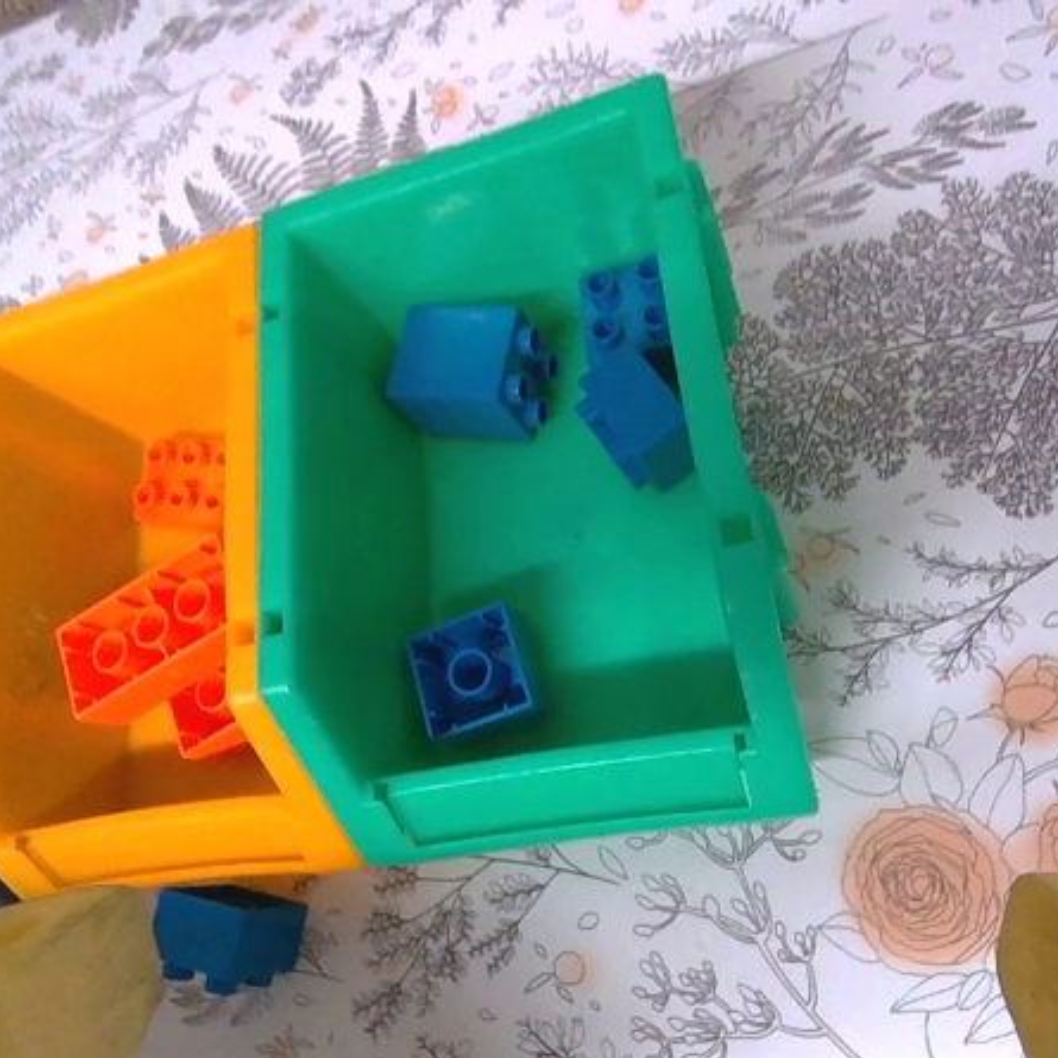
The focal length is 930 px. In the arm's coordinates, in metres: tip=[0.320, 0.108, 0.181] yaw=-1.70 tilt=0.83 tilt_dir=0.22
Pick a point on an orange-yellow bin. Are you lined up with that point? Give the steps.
Orange-yellow bin: at (36, 452)
Spot straight below the gripper: (796, 896)
Error right in the image ~ -0.229 m
Error up in the image ~ 0.144 m
Image right, in the arm's axes = (cos(yaw), sin(yaw)) = (cos(-1.70), sin(-1.70)) = (-0.129, -0.992)
Image up, in the arm's axes = (-sin(yaw), cos(yaw)) = (0.992, -0.129)
Move = error right * image right + error up * image up = -0.229 * (-0.129, -0.992) + 0.144 * (0.992, -0.129) = (0.172, 0.209) m
Goal = tip + move = (0.320, 0.108) + (0.172, 0.209) = (0.492, 0.317) m
Length of the move = sqrt(0.172**2 + 0.209**2) = 0.271 m
Lined up (within 0.02 m)? 0.271 >= 0.02, so no
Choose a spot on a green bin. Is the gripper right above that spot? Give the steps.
Green bin: at (559, 795)
Spot straight below the gripper: (796, 896)
Error right in the image ~ -0.050 m
Error up in the image ~ 0.025 m
Image right, in the arm's axes = (cos(yaw), sin(yaw)) = (cos(-1.70), sin(-1.70)) = (-0.129, -0.992)
Image up, in the arm's axes = (-sin(yaw), cos(yaw)) = (0.992, -0.129)
Move = error right * image right + error up * image up = -0.050 * (-0.129, -0.992) + 0.025 * (0.992, -0.129) = (0.031, 0.046) m
Goal = tip + move = (0.320, 0.108) + (0.031, 0.046) = (0.351, 0.154) m
Length of the move = sqrt(0.031**2 + 0.046**2) = 0.055 m
Lined up (within 0.02 m)? 0.055 >= 0.02, so no
